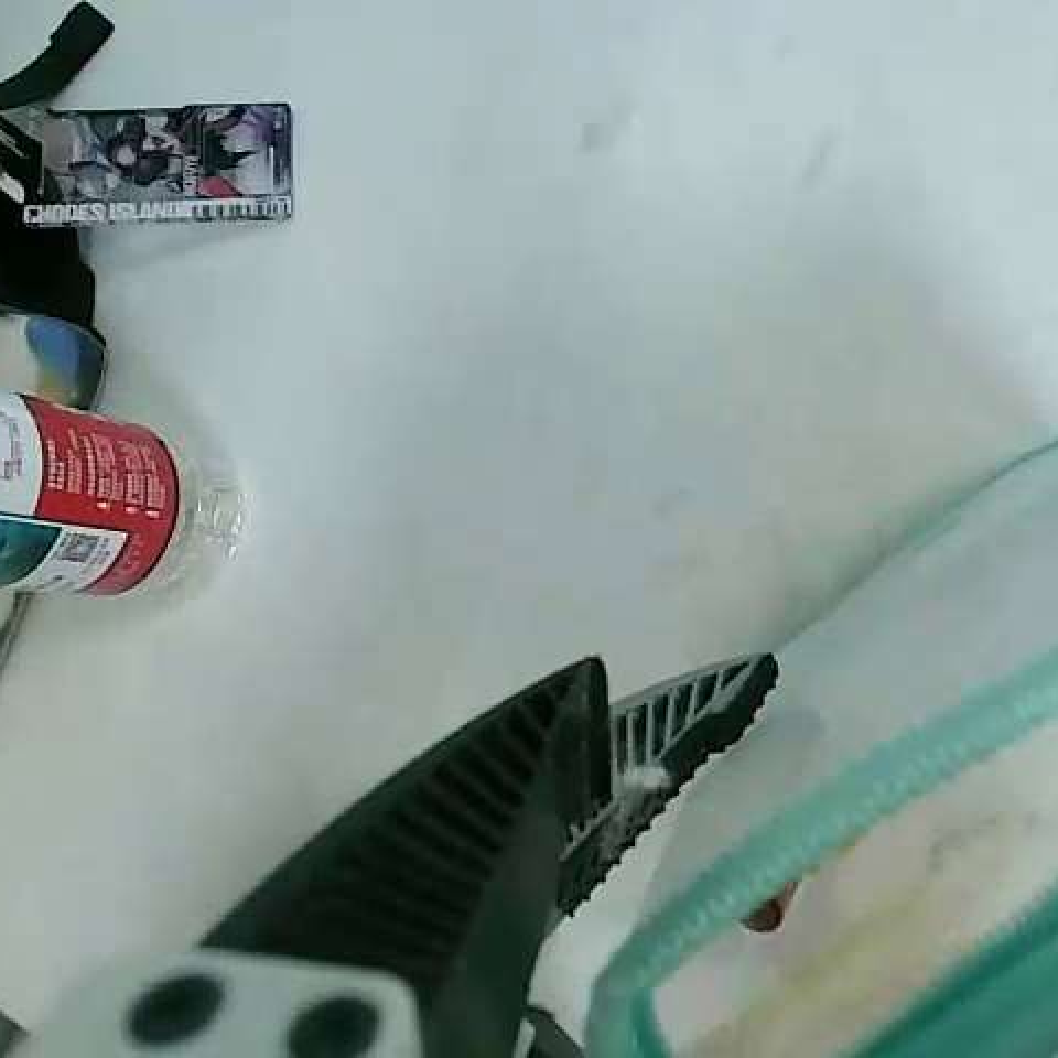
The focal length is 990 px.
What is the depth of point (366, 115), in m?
0.388
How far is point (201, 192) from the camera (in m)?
0.389
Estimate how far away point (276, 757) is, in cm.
35.8
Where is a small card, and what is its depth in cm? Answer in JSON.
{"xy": [186, 164], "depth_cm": 39.0}
